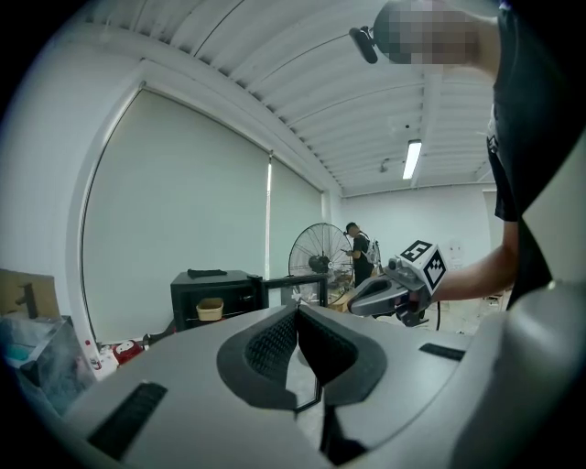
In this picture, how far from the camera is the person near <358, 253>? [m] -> 2.27
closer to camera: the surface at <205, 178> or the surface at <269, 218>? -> surface at <205, 178>
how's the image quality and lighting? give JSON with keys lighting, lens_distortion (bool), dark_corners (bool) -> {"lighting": "indoor, fairly bright", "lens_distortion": true, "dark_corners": true}
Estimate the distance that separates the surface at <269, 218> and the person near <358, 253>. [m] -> 1.60
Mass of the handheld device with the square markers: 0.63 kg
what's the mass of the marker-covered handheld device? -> 0.63 kg
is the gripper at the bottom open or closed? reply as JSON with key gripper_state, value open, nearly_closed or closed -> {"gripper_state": "nearly_closed"}
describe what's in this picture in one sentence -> A fisheye view over a grey gripper with black textured fingers in a white room, with someone in dark clothes at the right using a handheld device with black-and-white markers, and another person near a large fan in the back.
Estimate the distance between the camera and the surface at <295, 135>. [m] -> 2.05
